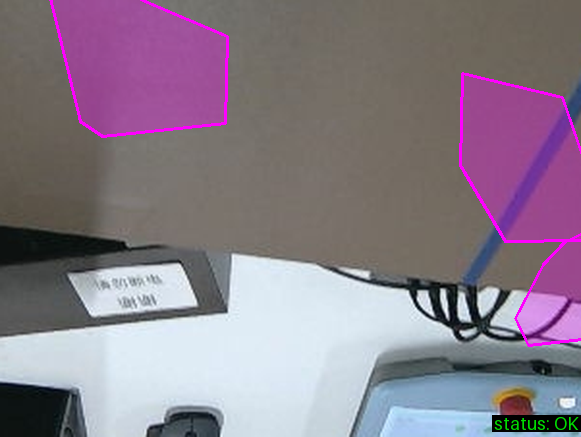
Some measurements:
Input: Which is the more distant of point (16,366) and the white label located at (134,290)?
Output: Point (16,366).
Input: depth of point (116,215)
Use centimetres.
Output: ~51.9 centimetres.
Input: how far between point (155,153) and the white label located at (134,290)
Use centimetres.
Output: ~15.6 centimetres.
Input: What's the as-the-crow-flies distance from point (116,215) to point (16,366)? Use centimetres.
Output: ~33.9 centimetres.
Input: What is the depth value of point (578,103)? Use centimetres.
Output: ~45.8 centimetres.
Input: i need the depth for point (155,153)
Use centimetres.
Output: ~48.3 centimetres.
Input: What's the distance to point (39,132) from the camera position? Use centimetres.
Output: ~47.3 centimetres.
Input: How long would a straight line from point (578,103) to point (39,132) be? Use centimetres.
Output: ~28.3 centimetres.
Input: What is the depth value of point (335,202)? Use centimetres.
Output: ~51.2 centimetres.
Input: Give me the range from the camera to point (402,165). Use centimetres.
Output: ~49.1 centimetres.
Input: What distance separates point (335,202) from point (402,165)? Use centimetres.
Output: ~4.6 centimetres.
